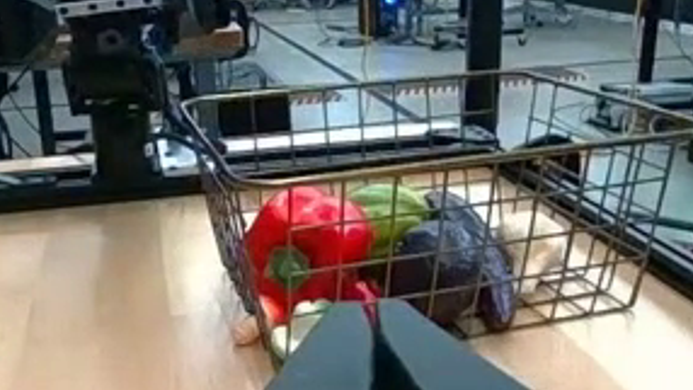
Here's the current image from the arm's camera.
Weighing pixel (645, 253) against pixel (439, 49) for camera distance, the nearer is pixel (645, 253).
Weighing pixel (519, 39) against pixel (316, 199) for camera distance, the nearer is pixel (316, 199).
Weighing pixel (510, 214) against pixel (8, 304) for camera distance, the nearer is pixel (8, 304).
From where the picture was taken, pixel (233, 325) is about fifty centimetres away.
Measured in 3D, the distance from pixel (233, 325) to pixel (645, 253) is twenty-nine centimetres.
